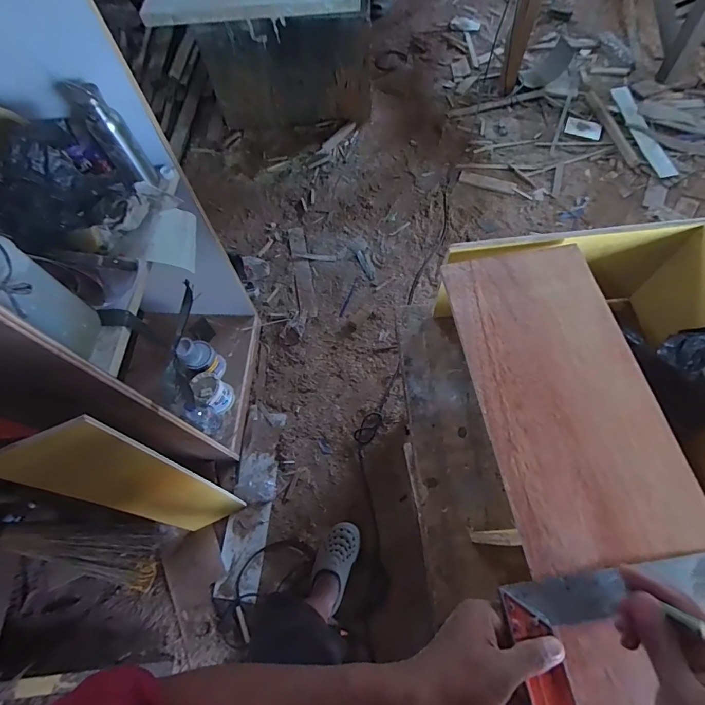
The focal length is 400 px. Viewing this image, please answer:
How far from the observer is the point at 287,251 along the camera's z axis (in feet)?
6.43

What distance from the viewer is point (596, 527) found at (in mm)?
415

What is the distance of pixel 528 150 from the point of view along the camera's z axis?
2.17 meters

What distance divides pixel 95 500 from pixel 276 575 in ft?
2.13

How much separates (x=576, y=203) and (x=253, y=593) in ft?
7.32

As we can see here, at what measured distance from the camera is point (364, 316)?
68.62 inches

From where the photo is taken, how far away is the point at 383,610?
1298 millimetres

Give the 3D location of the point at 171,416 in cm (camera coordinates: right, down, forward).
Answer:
(-45.2, 16.0, 99.3)

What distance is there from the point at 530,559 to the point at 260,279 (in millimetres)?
1684

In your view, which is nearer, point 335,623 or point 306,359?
point 335,623

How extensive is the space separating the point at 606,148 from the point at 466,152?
0.76 metres

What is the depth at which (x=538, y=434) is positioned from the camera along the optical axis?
1.505 feet

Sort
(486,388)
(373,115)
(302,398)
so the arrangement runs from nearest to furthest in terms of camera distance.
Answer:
(486,388)
(302,398)
(373,115)

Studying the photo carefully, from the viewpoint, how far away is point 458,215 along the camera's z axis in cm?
197.0

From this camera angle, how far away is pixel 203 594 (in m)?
1.36

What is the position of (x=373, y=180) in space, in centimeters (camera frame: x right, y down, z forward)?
(11.2, -92.2, 213.3)

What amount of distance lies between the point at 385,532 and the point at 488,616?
1073 mm

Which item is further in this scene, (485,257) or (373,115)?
(373,115)

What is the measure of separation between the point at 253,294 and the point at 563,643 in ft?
5.52

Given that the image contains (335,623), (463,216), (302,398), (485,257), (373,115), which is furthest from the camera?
(373,115)

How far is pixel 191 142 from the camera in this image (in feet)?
8.05

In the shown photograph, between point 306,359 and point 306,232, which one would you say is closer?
point 306,359

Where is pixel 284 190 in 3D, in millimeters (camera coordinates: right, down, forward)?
(-367, -877, 2159)
